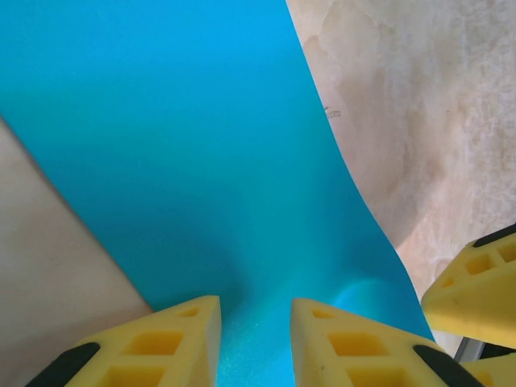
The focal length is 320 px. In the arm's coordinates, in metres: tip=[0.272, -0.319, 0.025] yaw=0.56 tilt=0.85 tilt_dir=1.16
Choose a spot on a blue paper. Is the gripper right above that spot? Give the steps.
Blue paper: pixel (171, 117)
Where the gripper would land: (233, 302)
Offset right in the image ≈ -0.022 m
Offset up in the image ≈ 0.055 m
Image right, in the arm's axes = (cos(yaw), sin(yaw)) = (cos(0.56), sin(0.56)) = (0.847, 0.531)
Image up, in the arm's axes = (-sin(yaw), cos(yaw)) = (-0.531, 0.847)
Move = offset right * image right + offset up * image up = -0.022 * (0.847, 0.531) + 0.055 * (-0.531, 0.847) = (-0.048, 0.035) m
Goal = tip + move = (0.272, -0.319) + (-0.048, 0.035) = (0.224, -0.284) m
Distance to move = sqrt((-0.048)^2 + 0.035^2) = 0.059 m
Lined up (within 0.02 m)? 0.059 >= 0.02, so no
